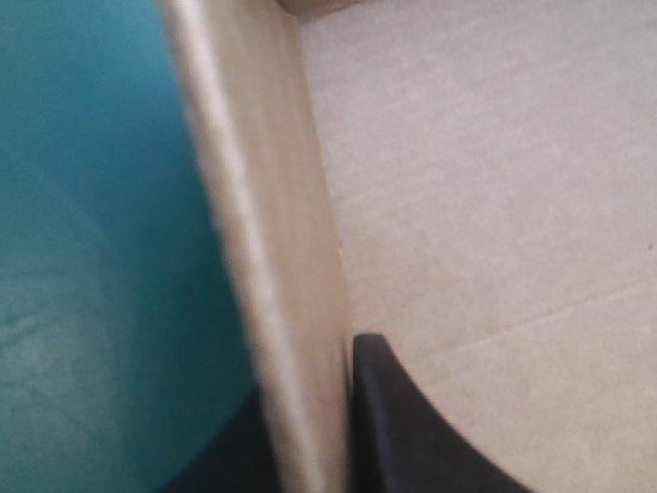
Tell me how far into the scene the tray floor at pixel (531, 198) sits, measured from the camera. About 0.157 m.
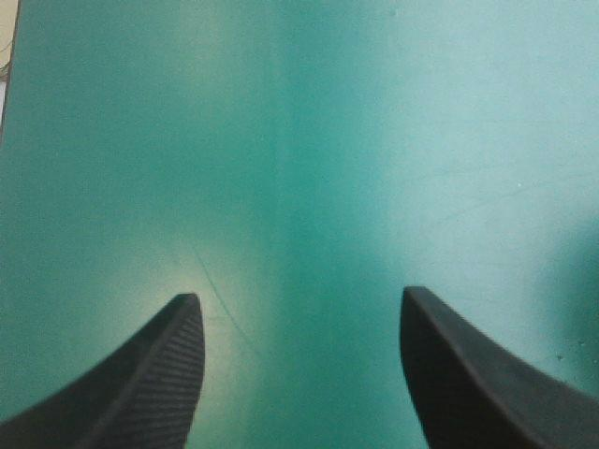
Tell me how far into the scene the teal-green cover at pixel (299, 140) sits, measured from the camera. About 0.282 m.
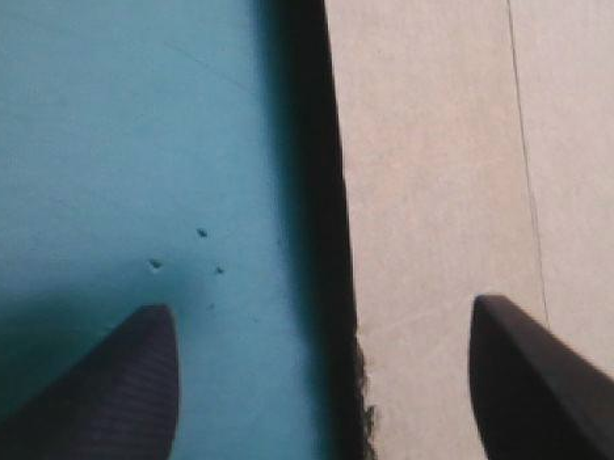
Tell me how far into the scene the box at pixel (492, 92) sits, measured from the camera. About 0.221 m.
